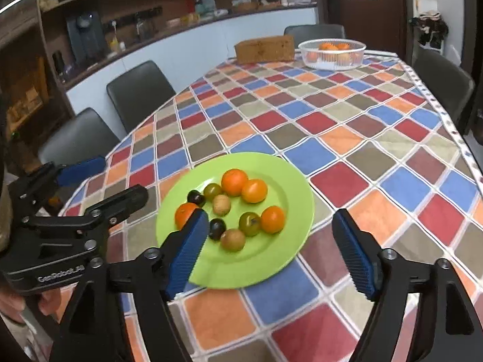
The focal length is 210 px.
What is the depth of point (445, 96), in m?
0.409
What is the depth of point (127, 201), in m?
0.116
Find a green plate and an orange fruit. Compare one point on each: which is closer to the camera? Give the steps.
Green plate: at (264, 255), depth: about 21.5 cm
Orange fruit: at (254, 190), depth: about 27.5 cm
Depths: 21.5 < 27.5
Closer to the camera: green plate
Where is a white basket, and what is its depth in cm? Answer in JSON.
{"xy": [332, 60], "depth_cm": 67.0}
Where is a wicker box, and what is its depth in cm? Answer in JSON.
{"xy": [277, 48], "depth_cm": 81.0}
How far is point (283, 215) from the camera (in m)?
0.240
